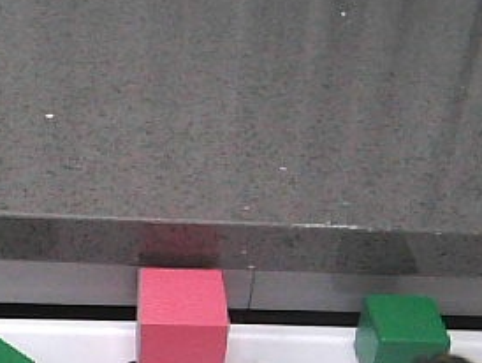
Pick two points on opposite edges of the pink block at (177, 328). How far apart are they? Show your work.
Physical size ~ 5.9 cm
Edge pixels: (138, 328), (227, 328)
Apparent size = 227 - 138 = 89 px
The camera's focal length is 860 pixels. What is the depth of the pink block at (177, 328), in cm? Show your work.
Distance = focal length * physical size / apparent size = 860 * 5.9 / 89 = 57.0 cm
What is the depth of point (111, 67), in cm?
81.5
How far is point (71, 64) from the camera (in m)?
0.81
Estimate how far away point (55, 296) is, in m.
0.65
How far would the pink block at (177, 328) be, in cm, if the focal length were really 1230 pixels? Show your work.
Distance = focal length * physical size / apparent size = 1230 * 5.9 / 89 = 81.5 cm
